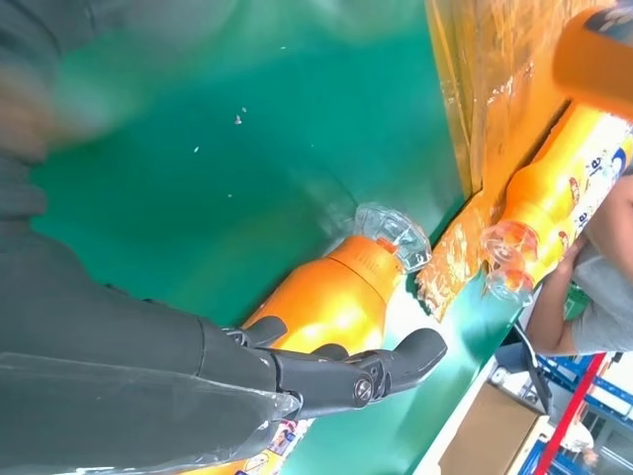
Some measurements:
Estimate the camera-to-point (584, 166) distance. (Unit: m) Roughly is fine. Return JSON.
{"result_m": 0.52}

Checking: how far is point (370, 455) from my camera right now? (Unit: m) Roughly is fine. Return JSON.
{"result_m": 0.59}

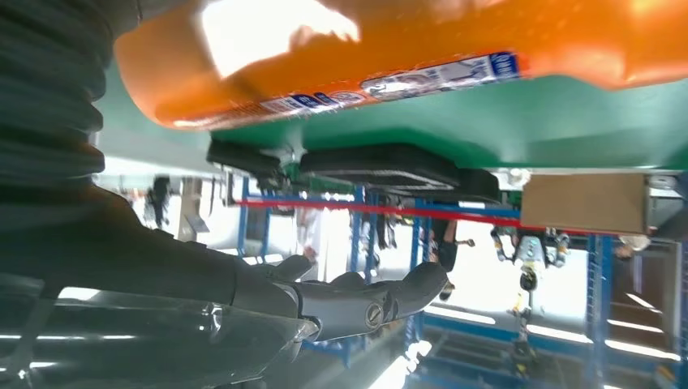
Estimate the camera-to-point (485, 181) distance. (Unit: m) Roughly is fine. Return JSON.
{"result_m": 0.83}

